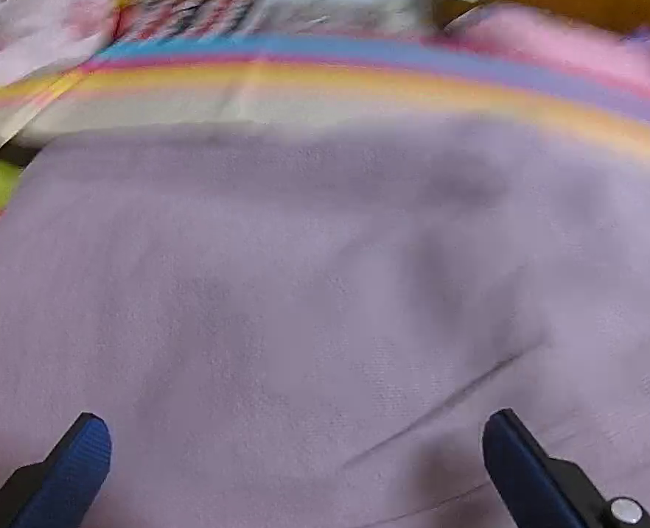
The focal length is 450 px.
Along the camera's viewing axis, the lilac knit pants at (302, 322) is 16.3 cm out.
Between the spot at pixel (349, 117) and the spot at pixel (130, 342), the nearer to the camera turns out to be the spot at pixel (130, 342).
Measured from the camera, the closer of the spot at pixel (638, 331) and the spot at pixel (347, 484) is the spot at pixel (347, 484).
